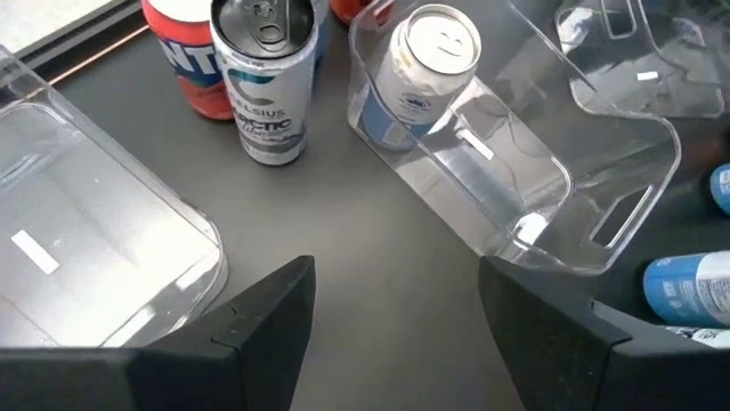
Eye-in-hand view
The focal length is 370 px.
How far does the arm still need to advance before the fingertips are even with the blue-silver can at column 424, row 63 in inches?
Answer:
6.6 inches
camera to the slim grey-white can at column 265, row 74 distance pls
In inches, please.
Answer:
7.9 inches
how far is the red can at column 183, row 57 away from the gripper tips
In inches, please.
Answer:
8.9 inches
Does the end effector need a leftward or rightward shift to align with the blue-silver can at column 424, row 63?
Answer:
right
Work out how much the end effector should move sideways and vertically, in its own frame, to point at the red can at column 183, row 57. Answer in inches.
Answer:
5.3 inches left, 2.6 inches up
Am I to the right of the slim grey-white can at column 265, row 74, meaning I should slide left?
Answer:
yes
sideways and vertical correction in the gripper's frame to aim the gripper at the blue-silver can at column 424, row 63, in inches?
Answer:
1.1 inches right, 2.5 inches up
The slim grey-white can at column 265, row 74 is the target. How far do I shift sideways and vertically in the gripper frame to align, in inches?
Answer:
2.6 inches left, 2.2 inches up
